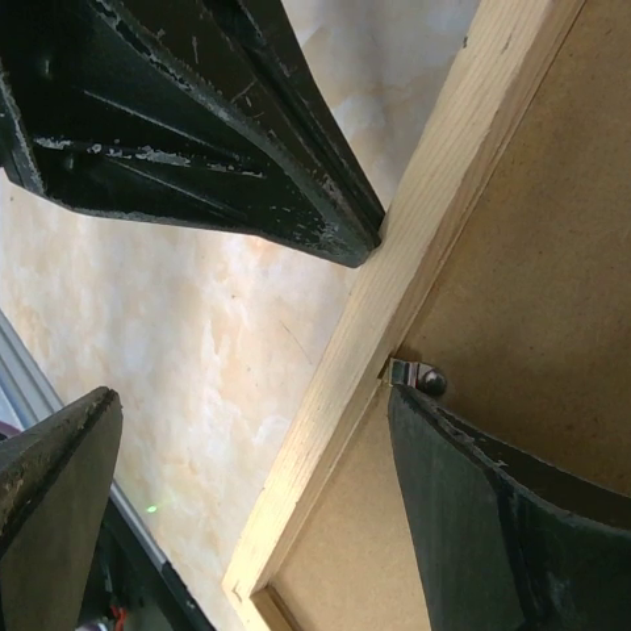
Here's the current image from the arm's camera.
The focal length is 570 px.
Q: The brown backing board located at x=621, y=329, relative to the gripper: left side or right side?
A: right
